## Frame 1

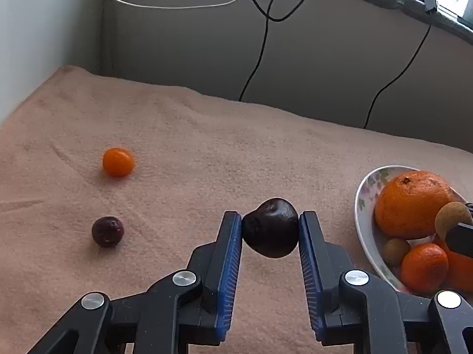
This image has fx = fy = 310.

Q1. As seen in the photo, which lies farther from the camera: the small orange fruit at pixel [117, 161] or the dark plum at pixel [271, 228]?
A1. The small orange fruit

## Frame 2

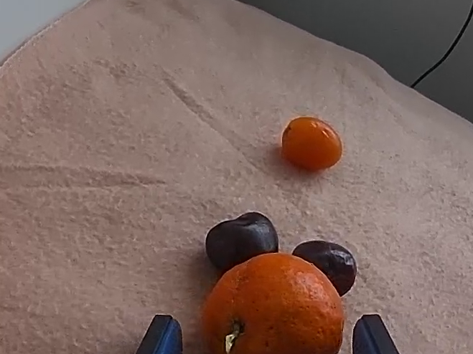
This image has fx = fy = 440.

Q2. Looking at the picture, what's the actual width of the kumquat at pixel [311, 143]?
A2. 0.030 m

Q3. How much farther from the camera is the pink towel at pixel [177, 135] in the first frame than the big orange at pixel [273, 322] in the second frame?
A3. 0.186 m

